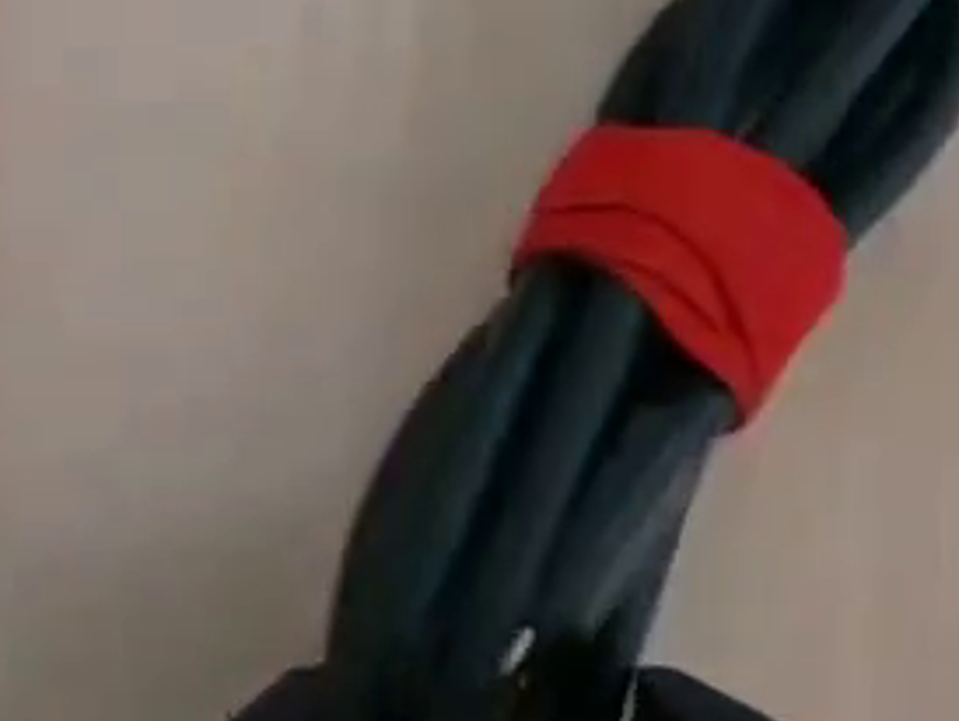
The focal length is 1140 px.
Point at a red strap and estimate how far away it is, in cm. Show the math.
Location: (673, 208)
Edges: (564, 156), (809, 324)
Size in the image = √((809 - 564)² + (324 - 156)²) = 297 px
Real size ≈ 2.4 cm
Depth = focal length × real size / size in the image = 1140 × 2.4 / 297 = 9.2 cm
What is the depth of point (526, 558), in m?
0.084
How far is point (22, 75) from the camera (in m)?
0.115
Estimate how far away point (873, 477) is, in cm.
12.6
